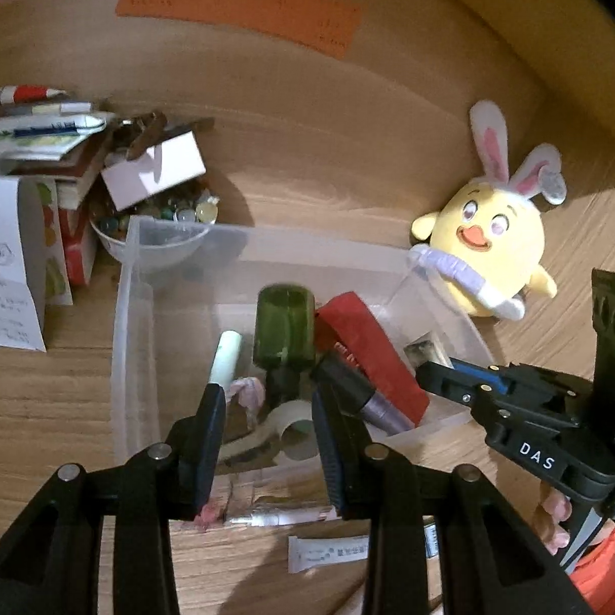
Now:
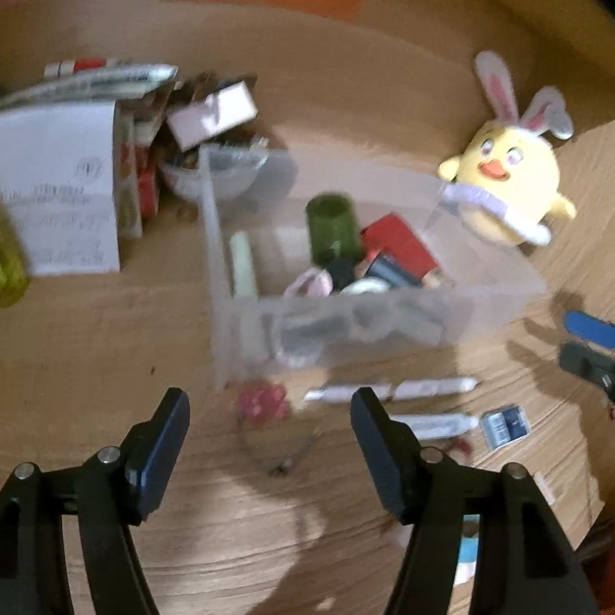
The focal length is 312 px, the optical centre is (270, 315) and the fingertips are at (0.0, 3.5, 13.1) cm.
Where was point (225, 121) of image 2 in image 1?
[166, 179]
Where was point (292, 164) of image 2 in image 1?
[242, 232]
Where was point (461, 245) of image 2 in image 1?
[425, 317]
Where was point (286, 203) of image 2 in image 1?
[236, 267]
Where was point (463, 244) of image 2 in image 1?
[428, 316]
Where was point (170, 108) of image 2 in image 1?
[109, 155]
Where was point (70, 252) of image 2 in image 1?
out of view
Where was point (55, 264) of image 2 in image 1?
out of view
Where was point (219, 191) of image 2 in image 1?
[154, 264]
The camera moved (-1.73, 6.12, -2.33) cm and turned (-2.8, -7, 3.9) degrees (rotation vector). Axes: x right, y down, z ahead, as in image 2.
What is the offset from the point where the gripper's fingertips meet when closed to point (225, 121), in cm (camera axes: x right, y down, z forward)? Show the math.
Match in image 1: (166, 179)
Lens distortion: too large to triangulate
Depth by eye ≈ 22.7 cm
Right of the camera ≈ -3.9 cm
Down from the camera ≈ -16.5 cm
Offset = (right, down, depth) − fingertips = (-3.9, -16.5, 22.7) − (0.0, 3.5, 13.1) = (-3.9, -20.0, 9.6) cm
Would the fingertips close on that exact spot? no
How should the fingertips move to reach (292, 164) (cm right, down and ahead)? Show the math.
Match in image 1: (242, 232)
Lens distortion: too large to triangulate
Depth by eye ≈ 23.4 cm
Right of the camera ≈ 1.8 cm
Down from the camera ≈ -12.3 cm
Offset = (right, down, depth) − fingertips = (1.8, -12.3, 23.4) − (0.0, 3.5, 13.1) = (1.8, -15.8, 10.3) cm
Would the fingertips close on that exact spot? no
